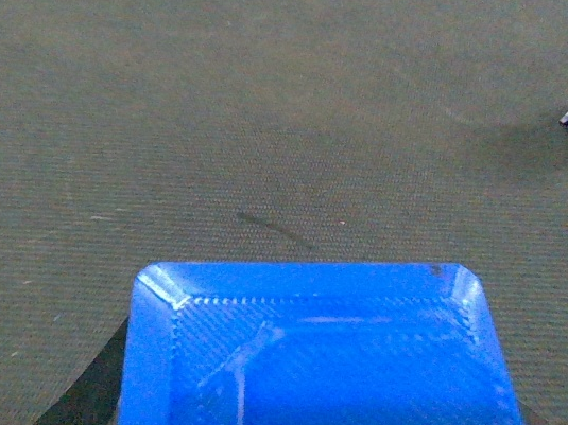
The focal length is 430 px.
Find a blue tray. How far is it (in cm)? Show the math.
Pixel: (251, 353)
Edge pixels: (126, 354), (501, 354)
Size in pixels = 501 − 126 = 375 px
Actual size ≈ 5.4 cm
Distance = focal length × actual size ÷ size in pixels = 430 × 5.4 ÷ 375 = 6.2 cm
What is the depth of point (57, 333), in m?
0.17
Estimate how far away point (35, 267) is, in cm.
18.0
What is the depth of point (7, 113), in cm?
22.9
